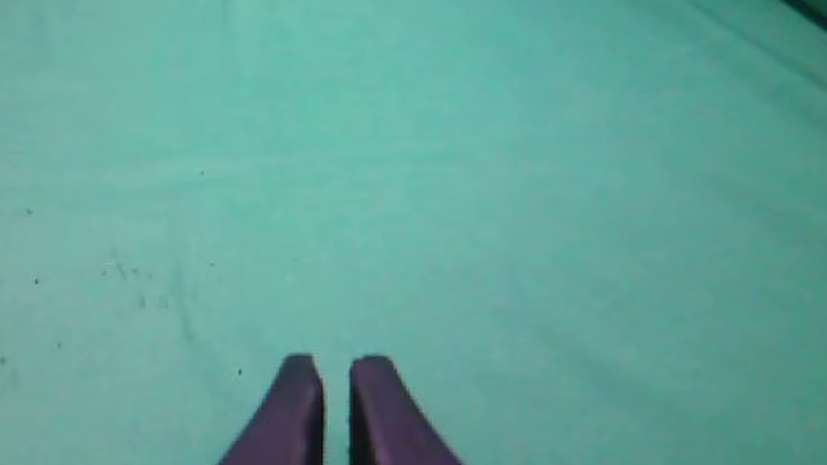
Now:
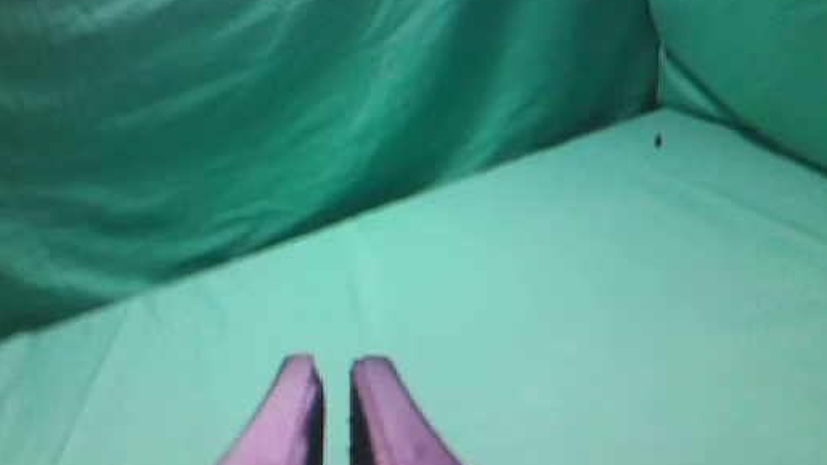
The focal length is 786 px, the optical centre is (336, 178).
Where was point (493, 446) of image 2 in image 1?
[349, 162]
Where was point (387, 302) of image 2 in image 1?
[264, 11]
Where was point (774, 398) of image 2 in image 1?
[636, 157]
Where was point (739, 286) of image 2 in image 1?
[628, 52]
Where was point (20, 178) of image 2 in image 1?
out of view
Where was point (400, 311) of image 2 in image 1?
[276, 23]
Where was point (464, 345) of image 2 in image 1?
[338, 66]
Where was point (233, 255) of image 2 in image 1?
out of view
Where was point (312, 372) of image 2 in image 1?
on the gripper
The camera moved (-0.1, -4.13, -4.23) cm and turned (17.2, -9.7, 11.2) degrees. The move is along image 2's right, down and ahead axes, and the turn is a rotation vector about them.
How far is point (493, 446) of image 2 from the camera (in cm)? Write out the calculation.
Match in image 1: (349, 162)
Lens distortion: small
Without the rotation = (349, 162) rotated by (-17.2, 9.7, -11.2) degrees = (508, 389)
Shift in y = 389 - 446 = -57 px
Pixels from centre = 389 - 178 = 211 px
Depth = (focal length * move down - pixels from centre * move ahead) / shift = (786 * (-4.13) - 211 * (-4.23)) / (-57) = (-3246.18 - (-892.53)) / (-57) = -2353.65 / (-57) = 41.3 cm
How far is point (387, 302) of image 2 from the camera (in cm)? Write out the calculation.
Match in image 1: (264, 11)
Lens distortion: small
Without the rotation = (264, 11) rotated by (-17.2, 9.7, -11.2) degrees = (390, 253)
Shift in y = 253 - 302 = -49 px
Pixels from centre = 253 - 178 = 75 px
Depth = (focal length * move down - pixels from centre * move ahead) / shift = (786 * (-4.13) - 75 * (-4.23)) / (-49) = (-3246.18 - (-317.25)) / (-49) = -2928.93 / (-49) = 59.8 cm
